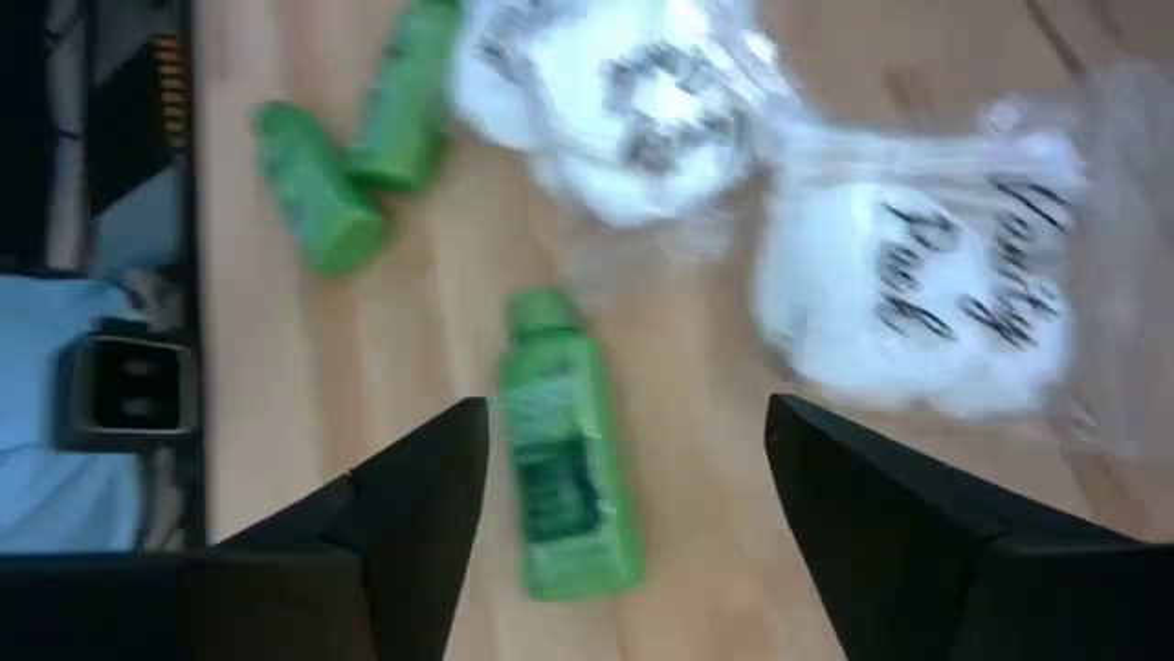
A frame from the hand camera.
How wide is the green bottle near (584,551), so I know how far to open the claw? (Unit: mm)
32 millimeters

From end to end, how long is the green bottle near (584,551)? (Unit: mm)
94 millimeters

